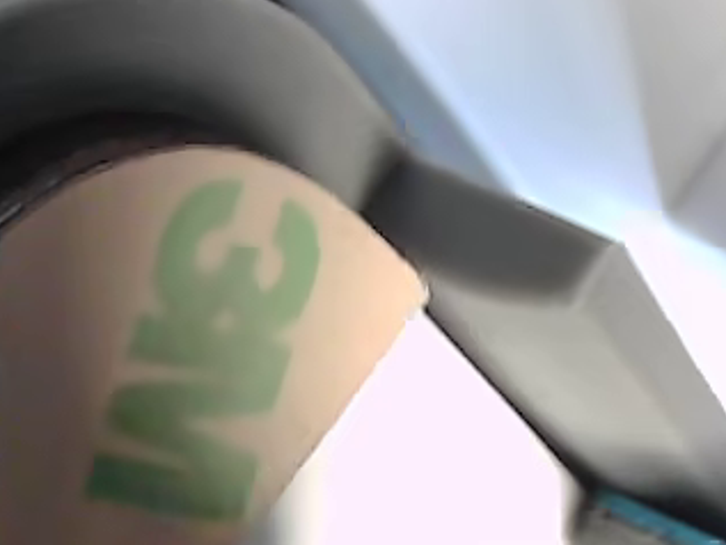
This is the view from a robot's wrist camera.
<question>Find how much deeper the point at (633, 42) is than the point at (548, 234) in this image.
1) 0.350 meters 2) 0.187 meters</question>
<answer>2</answer>
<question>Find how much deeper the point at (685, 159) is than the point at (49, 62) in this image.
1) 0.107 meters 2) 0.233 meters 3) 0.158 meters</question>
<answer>2</answer>
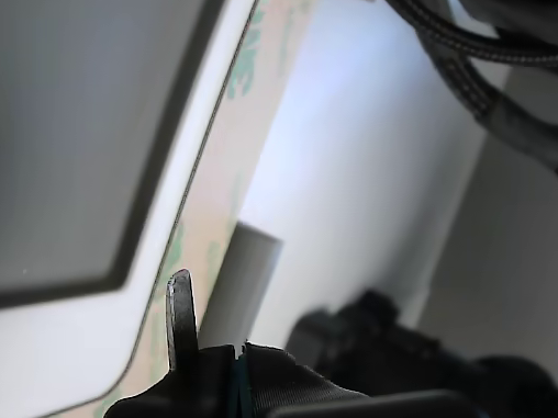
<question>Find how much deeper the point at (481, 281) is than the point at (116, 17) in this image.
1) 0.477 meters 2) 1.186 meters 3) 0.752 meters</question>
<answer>3</answer>
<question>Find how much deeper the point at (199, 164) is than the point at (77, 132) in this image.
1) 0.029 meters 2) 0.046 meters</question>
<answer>2</answer>
